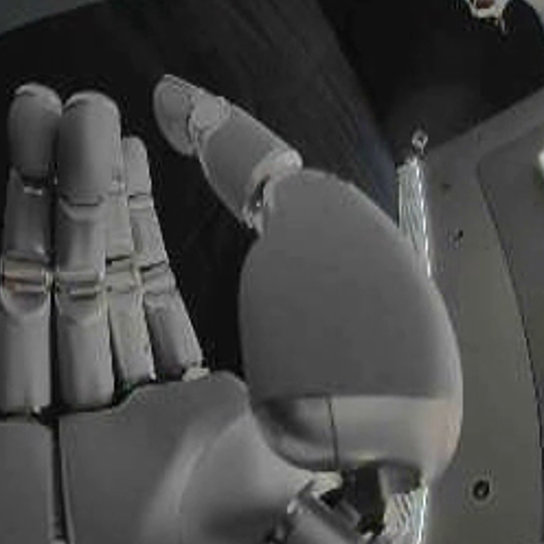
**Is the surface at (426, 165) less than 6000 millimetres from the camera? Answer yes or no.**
Yes.

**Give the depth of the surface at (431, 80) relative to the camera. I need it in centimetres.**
Approximately 198.1 centimetres.

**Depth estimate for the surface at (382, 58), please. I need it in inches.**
Approximately 81.2 inches.

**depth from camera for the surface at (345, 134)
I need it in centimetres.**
Approximately 173.6 centimetres.

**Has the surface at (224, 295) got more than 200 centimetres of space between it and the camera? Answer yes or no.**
No.

